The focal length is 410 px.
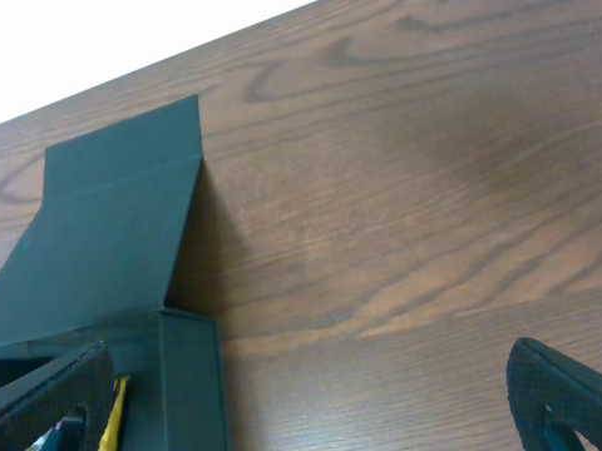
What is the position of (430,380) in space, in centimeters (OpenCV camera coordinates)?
(9.4, 11.2, 29.3)

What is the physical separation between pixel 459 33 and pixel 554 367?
0.37m

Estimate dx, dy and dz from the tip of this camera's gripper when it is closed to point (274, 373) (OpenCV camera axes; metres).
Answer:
(-0.022, 0.085, 0.231)

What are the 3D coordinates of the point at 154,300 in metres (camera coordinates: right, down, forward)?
(-0.103, 0.053, 0.288)

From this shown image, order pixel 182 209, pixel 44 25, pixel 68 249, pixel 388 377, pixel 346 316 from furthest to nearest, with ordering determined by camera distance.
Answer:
pixel 44 25 > pixel 68 249 > pixel 182 209 > pixel 346 316 > pixel 388 377

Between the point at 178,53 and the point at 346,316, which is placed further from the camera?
the point at 178,53

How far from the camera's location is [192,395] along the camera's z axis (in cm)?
29.0

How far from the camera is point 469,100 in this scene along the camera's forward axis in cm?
34.8

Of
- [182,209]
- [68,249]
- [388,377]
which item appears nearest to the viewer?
[388,377]

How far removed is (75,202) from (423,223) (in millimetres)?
354

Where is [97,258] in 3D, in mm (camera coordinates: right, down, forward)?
(-178, 29, 357)

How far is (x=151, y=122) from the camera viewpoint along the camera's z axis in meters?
0.44

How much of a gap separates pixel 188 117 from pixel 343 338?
0.28 m

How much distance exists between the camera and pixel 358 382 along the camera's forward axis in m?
0.31

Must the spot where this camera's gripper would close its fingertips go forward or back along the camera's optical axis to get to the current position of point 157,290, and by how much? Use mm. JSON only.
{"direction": "forward", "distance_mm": 199}

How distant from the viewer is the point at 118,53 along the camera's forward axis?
45.4 cm

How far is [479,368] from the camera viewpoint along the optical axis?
286mm

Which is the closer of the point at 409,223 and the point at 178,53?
the point at 409,223

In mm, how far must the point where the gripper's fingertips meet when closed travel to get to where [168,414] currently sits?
206

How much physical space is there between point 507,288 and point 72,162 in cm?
45.7

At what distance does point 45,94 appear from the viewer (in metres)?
0.49

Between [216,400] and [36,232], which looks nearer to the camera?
[216,400]

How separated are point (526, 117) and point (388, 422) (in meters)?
0.27

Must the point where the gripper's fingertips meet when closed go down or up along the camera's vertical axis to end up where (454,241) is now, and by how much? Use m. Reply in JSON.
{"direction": "up", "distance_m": 0.022}

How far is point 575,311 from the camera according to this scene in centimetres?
28.0

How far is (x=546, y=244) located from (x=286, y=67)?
0.29 m

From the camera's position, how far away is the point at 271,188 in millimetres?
378
